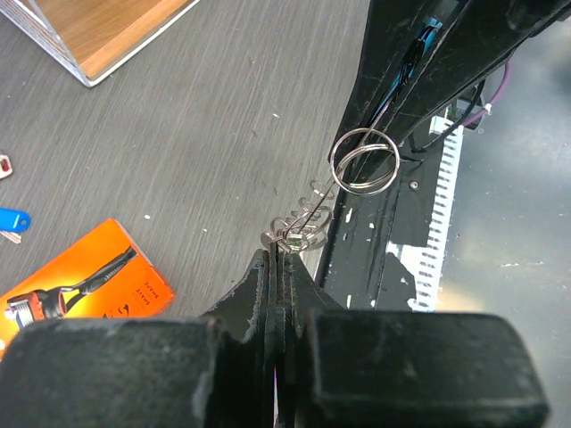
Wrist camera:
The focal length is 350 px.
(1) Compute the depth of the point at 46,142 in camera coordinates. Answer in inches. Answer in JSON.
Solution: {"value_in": 14.6}
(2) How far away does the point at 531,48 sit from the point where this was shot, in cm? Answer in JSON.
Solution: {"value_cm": 48.5}
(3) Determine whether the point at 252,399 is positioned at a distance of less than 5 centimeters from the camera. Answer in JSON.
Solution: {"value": false}
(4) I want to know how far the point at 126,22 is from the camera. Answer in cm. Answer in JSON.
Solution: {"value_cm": 39.9}
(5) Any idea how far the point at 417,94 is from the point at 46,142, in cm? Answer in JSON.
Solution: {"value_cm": 40.0}
